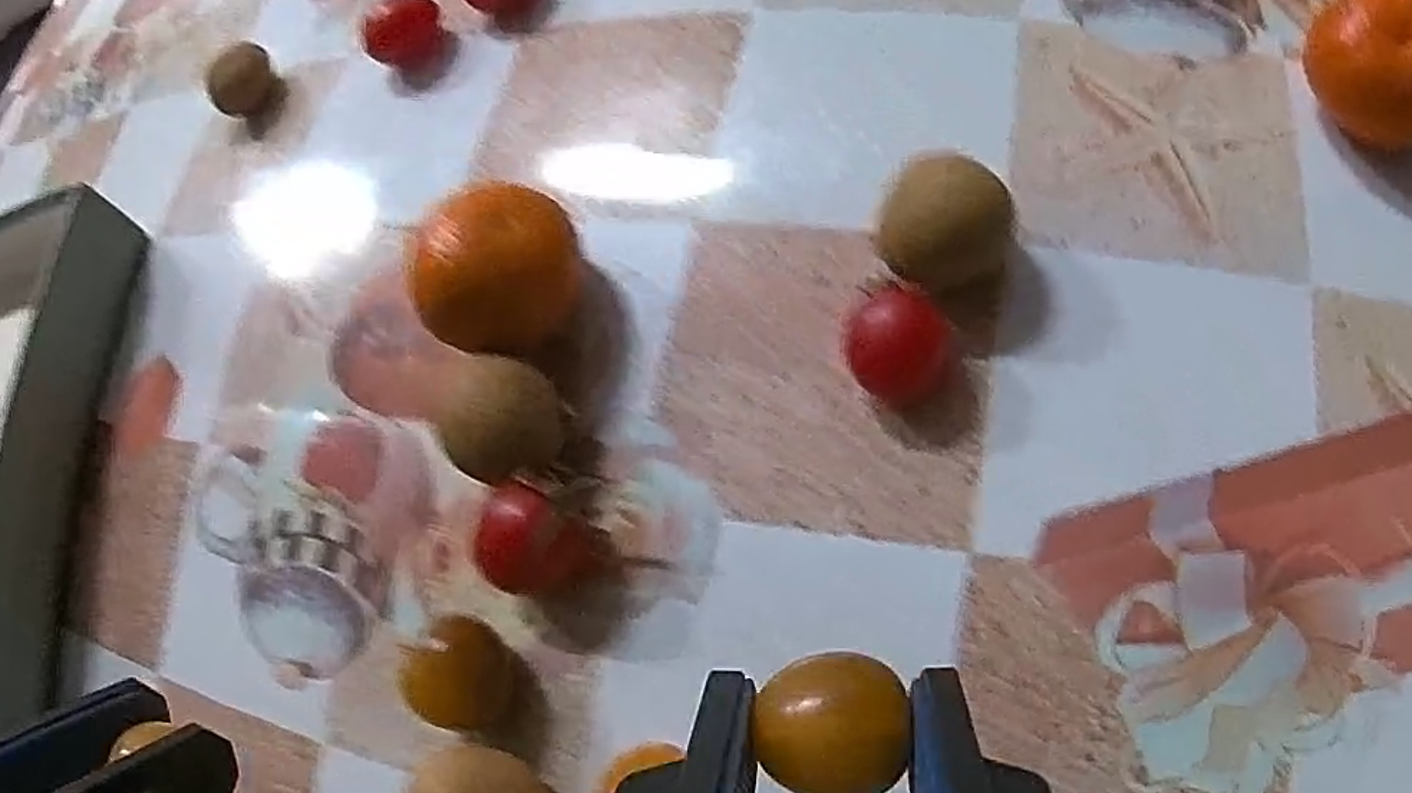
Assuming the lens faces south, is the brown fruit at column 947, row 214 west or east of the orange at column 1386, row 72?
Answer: east
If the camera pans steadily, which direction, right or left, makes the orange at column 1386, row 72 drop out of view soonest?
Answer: left
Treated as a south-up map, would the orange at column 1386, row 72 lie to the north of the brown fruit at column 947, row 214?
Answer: no
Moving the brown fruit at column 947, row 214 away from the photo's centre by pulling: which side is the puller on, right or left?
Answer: right
